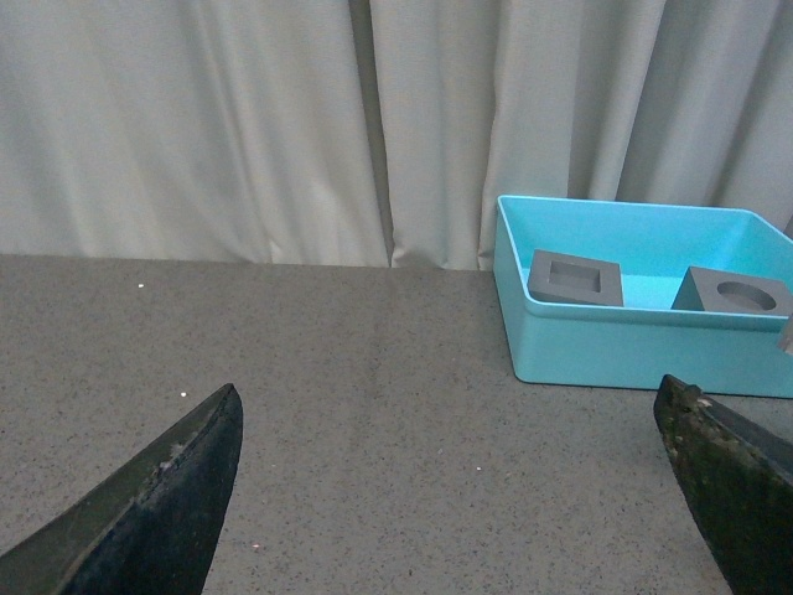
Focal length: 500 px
forward reach from fingertips to the blue box at <563, 343>: 29.2 centimetres.
the blue box at <563, 343> left or right of hand: Right.
